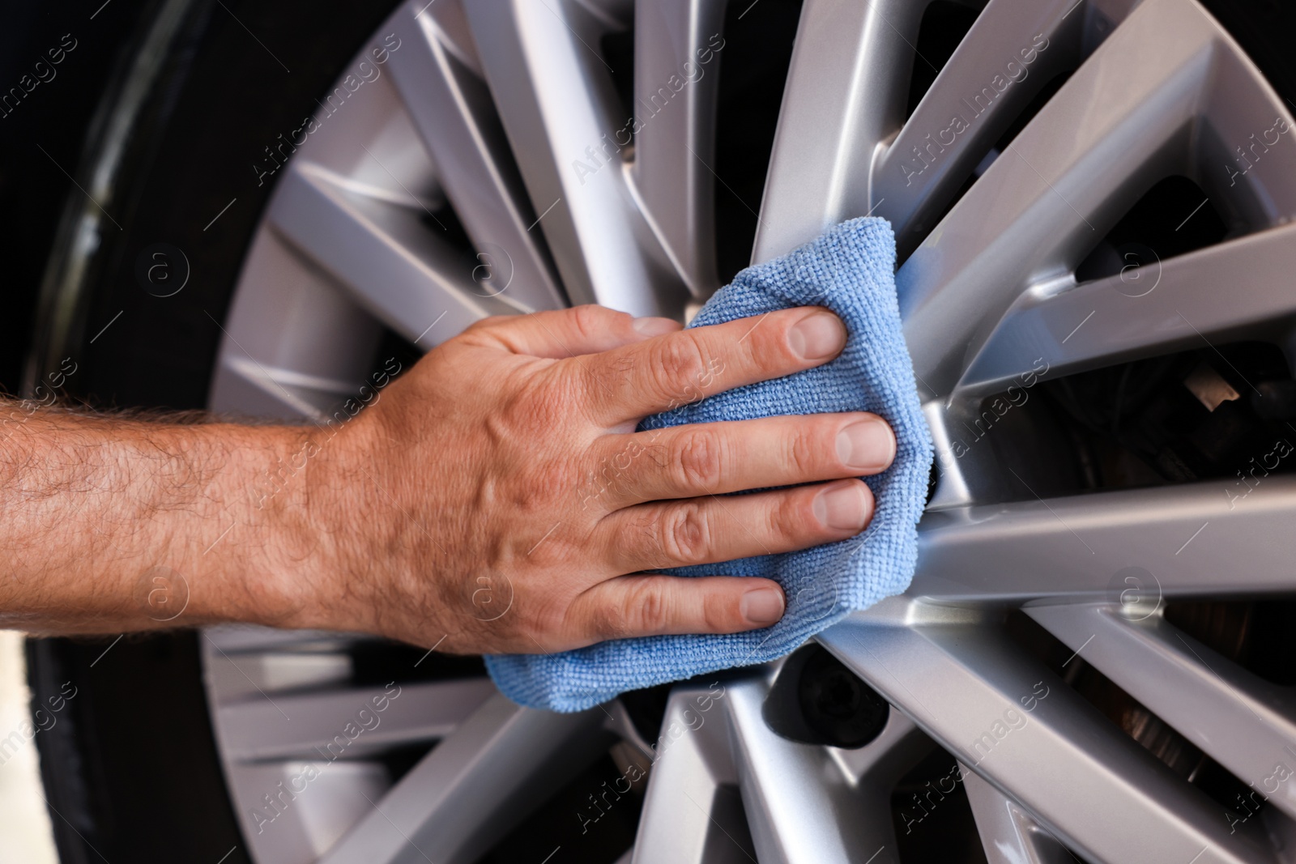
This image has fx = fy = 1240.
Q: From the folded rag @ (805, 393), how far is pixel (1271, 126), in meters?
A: My estimate is 0.15 meters.
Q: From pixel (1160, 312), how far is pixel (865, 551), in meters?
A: My estimate is 0.11 meters.
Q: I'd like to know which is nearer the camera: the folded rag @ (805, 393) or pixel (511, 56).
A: the folded rag @ (805, 393)
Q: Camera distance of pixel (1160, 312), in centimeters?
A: That's 37 centimeters.
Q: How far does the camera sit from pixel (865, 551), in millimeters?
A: 373 millimeters or so.
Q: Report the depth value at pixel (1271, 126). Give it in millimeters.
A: Roughly 343 millimeters.
